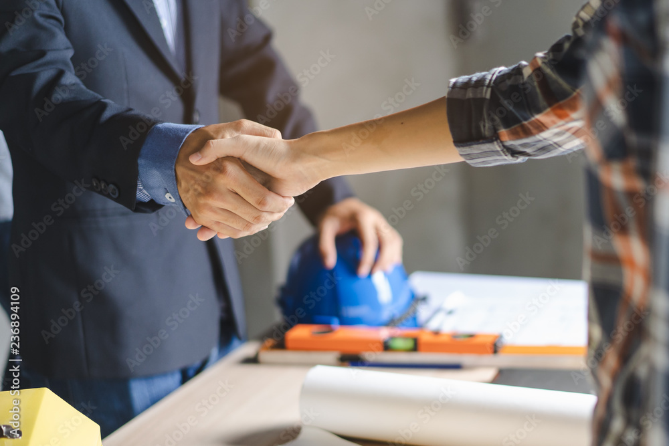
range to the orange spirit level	5.1 feet.
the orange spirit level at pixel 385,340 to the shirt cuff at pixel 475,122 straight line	1.5 feet.
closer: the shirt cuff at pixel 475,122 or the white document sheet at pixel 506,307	The shirt cuff.
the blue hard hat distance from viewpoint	5.5 feet.
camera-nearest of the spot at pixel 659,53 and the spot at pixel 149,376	The spot at pixel 659,53.
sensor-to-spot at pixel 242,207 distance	4.7 feet.
